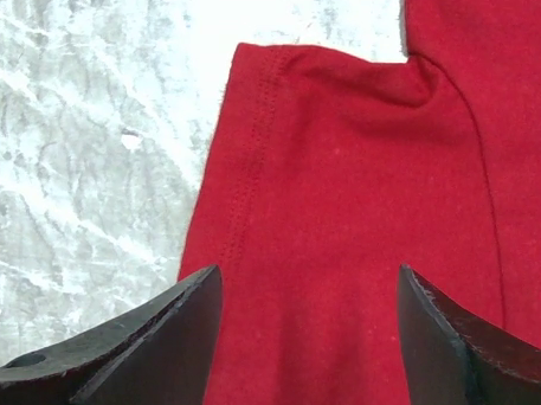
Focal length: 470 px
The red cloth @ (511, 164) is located 11 centimeters from the end effector's fingertips.
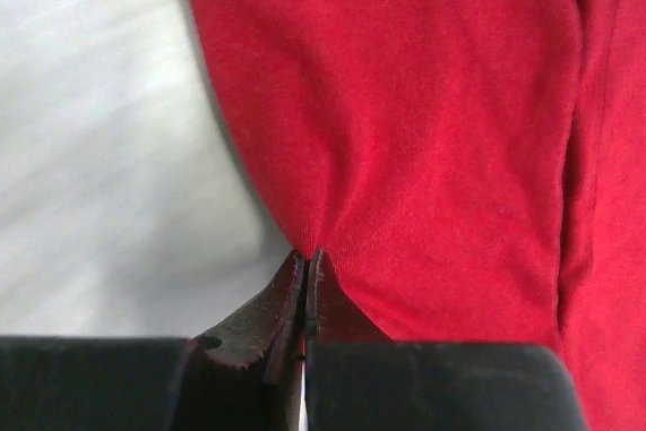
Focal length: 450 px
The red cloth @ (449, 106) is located 8 centimeters from the end effector's fingertips.
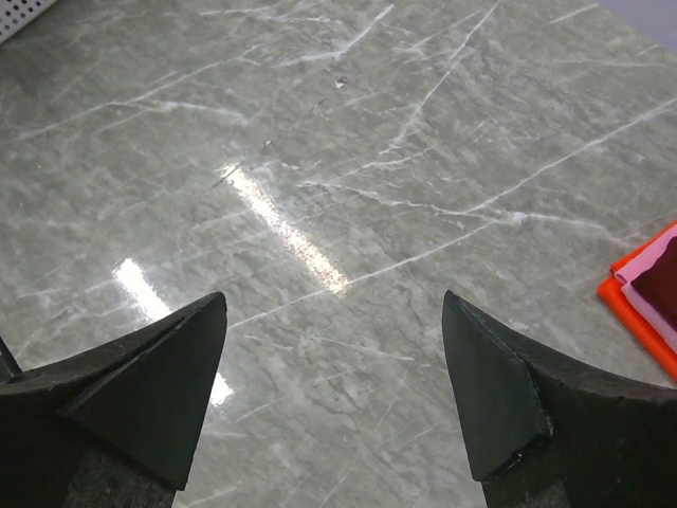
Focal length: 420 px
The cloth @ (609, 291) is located 31 centimeters from the end effector's fingertips.
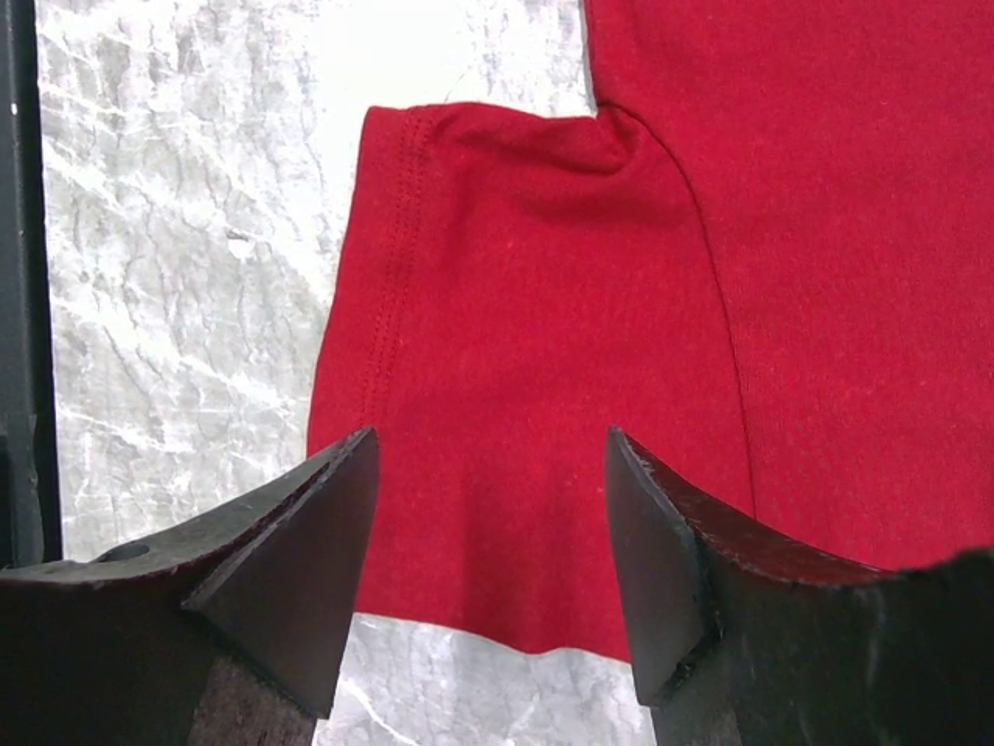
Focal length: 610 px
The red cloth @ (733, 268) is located 11 centimeters from the end effector's fingertips.
